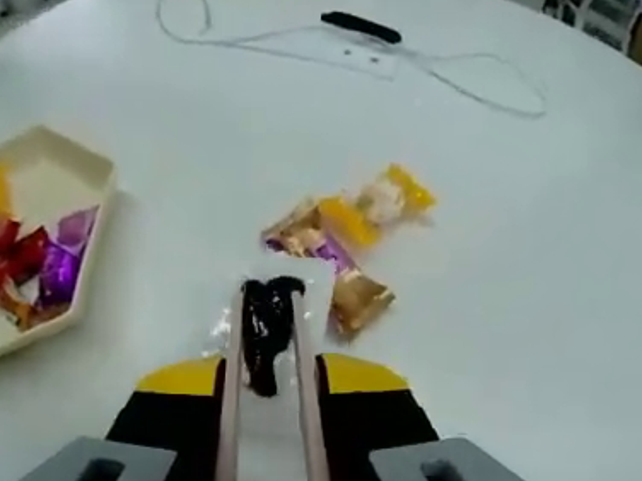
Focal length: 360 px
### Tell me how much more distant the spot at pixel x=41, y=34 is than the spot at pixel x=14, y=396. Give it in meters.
0.267

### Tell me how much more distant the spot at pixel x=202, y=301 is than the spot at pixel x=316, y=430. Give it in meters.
0.124

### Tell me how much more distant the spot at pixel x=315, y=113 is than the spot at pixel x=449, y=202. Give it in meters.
0.047

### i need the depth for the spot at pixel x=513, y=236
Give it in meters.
0.250

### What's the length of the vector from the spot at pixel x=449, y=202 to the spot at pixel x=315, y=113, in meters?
0.142

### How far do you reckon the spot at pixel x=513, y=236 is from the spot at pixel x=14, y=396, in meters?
0.358

